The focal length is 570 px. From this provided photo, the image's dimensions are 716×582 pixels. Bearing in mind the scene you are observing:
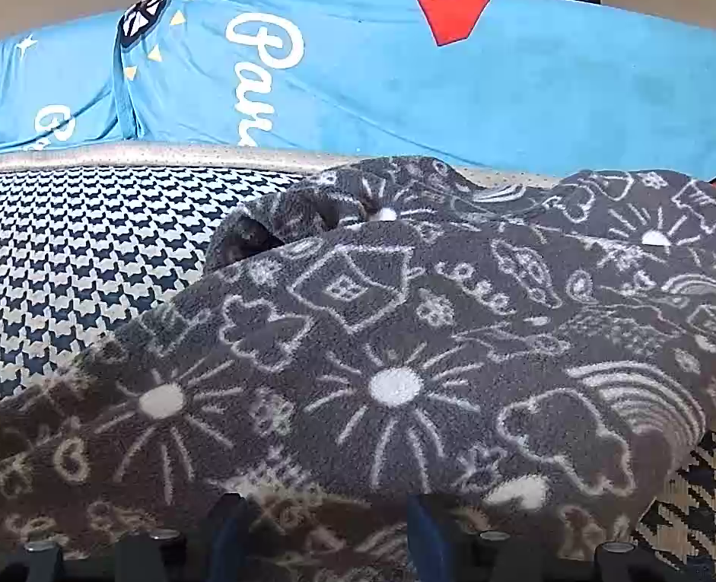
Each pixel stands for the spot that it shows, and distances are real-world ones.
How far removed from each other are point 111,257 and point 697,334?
1.142ft

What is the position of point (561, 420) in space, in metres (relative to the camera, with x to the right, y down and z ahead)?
(0.057, 0.034, 0.147)

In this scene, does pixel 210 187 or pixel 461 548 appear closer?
pixel 461 548

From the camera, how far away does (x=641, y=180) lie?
294mm

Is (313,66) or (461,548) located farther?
(313,66)

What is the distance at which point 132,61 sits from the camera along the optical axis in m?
0.546

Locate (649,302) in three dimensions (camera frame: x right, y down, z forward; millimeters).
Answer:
(122, 1, 216)

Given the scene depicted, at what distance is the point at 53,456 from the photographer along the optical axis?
156mm

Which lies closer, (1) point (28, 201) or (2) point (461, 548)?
(2) point (461, 548)

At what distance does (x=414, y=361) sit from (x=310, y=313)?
44mm

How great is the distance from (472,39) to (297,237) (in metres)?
0.308

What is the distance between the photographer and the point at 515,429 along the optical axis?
148mm

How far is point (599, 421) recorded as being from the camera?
0.146 m

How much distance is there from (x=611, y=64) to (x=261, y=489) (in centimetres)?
42.7

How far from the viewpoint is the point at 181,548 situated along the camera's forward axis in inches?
3.45

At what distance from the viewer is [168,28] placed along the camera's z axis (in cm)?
53.0

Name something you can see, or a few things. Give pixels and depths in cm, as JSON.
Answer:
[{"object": "grey fleece garment", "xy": [399, 365], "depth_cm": 18.0}]

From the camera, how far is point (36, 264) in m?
0.372
